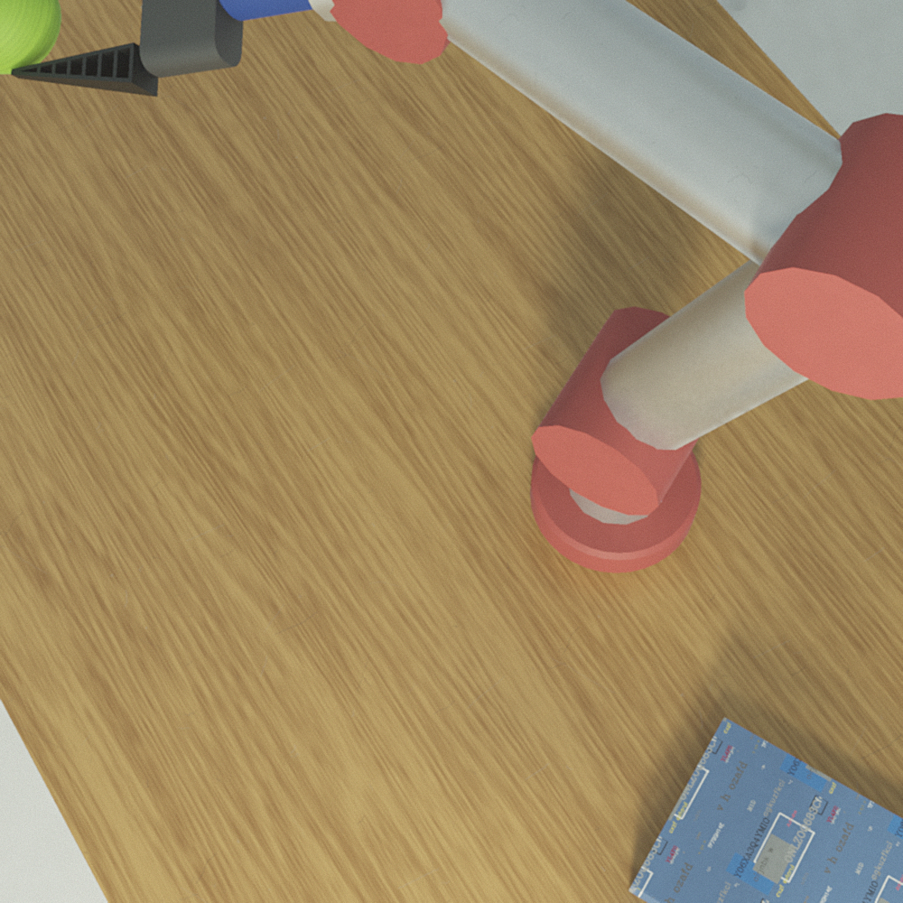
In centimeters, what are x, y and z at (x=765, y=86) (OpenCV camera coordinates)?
(27.8, -32.4, 138.5)

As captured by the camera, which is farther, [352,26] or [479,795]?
[479,795]

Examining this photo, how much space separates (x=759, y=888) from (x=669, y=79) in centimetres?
55.7

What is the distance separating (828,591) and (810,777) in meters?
0.153

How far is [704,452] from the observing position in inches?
48.50

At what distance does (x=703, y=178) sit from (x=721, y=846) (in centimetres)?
49.5

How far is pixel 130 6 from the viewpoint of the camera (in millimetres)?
1428

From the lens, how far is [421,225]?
1325mm

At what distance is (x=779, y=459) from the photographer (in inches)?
48.39

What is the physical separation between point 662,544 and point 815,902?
10.79 inches

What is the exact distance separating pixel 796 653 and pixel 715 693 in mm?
70

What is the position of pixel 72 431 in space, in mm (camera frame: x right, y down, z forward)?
(-302, -16, 1244)

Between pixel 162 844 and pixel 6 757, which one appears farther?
pixel 6 757

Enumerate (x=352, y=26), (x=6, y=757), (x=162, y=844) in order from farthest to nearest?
(x=6, y=757) > (x=162, y=844) > (x=352, y=26)

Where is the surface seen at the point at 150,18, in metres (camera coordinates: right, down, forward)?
(-0.198, -0.284, 1.025)

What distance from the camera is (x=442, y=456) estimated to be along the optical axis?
1.232 meters

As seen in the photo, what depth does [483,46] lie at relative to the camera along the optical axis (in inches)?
35.58

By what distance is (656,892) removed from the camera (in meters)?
1.065

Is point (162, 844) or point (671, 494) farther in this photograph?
point (671, 494)

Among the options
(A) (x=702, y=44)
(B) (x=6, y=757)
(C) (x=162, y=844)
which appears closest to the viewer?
(C) (x=162, y=844)

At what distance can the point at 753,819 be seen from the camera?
108.6 cm

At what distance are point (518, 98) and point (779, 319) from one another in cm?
64.7

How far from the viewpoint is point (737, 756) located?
1.105 m
